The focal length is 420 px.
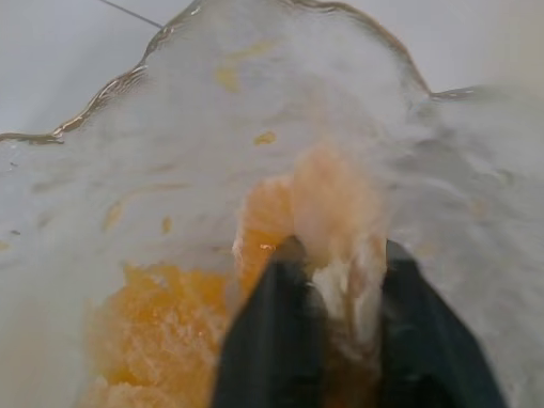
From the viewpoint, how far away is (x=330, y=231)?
0.079 meters

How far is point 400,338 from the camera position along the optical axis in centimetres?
6.1

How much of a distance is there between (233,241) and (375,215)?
3.0 centimetres

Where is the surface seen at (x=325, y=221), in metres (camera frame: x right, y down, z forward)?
(0.010, 0.003, 0.081)

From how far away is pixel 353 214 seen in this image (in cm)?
7.8

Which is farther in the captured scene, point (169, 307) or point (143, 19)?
point (143, 19)

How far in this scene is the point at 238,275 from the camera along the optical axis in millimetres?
84

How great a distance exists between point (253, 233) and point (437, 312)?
0.036 m

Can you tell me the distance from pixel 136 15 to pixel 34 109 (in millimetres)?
51

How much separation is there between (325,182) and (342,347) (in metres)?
0.028

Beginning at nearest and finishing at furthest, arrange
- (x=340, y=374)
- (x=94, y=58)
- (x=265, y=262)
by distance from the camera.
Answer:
(x=340, y=374)
(x=265, y=262)
(x=94, y=58)

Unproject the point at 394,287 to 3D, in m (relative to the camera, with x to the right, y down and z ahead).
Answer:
(0.020, 0.014, 0.069)

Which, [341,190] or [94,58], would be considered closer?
[341,190]

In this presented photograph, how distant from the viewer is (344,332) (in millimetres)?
70

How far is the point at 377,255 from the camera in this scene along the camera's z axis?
74 mm

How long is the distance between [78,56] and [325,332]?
0.139 meters

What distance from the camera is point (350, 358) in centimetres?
6.9

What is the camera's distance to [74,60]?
155 mm

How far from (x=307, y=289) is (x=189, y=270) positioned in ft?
0.106

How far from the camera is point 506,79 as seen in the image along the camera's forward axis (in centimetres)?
15.0

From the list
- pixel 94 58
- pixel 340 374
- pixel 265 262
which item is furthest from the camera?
pixel 94 58

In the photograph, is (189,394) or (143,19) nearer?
(189,394)

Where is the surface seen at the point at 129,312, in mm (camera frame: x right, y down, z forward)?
(-33, 25, 98)
